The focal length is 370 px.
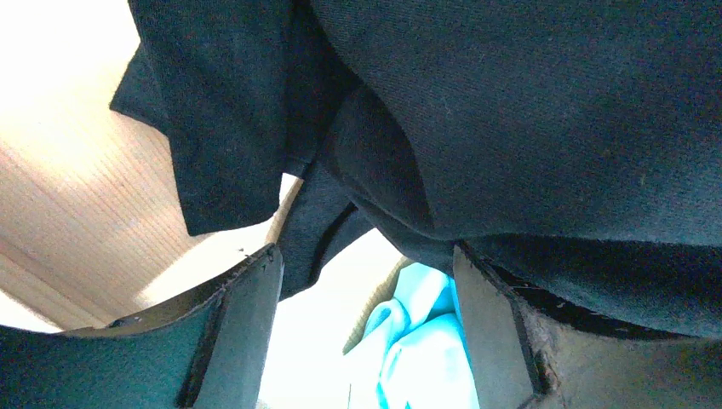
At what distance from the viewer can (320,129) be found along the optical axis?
0.597 feet

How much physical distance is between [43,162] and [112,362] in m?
0.106

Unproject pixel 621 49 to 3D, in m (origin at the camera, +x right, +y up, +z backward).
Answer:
(0.047, 0.028, -0.067)

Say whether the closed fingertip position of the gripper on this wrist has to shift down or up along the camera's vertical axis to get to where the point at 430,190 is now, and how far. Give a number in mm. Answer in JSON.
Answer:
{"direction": "up", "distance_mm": 23}

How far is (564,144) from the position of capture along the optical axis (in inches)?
2.85

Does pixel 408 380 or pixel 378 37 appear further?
pixel 408 380

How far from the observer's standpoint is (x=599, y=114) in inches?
2.68

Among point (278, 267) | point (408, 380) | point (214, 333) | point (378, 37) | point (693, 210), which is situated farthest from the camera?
point (408, 380)

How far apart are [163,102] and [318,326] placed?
0.143 metres

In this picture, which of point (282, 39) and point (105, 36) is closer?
point (105, 36)

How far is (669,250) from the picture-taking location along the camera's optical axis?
0.277ft

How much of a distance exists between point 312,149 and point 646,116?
14.0cm

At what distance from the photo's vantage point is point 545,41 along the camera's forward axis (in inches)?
2.95

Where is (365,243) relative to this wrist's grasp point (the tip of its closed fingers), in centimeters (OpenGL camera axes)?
(-0.1, -0.4, -7.3)

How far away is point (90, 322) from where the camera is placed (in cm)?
11.3

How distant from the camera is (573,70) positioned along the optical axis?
7.1cm

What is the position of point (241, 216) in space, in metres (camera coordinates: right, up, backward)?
(-0.050, -0.005, -0.146)

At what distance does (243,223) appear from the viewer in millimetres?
148

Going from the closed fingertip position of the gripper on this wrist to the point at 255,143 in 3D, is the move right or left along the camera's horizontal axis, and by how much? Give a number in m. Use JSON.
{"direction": "left", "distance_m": 0.043}

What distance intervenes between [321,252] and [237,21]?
4.28 inches

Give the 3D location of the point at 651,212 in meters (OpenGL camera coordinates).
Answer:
(0.050, -0.001, -0.064)

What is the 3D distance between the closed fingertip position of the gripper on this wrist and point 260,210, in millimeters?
47

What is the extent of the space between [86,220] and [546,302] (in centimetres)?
15.0

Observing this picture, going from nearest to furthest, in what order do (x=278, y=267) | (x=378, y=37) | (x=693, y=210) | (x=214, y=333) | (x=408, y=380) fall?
(x=693, y=210) < (x=214, y=333) < (x=378, y=37) < (x=278, y=267) < (x=408, y=380)

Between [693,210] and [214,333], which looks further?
[214,333]

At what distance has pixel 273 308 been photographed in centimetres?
13.5

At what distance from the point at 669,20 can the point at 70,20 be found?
6.30 inches
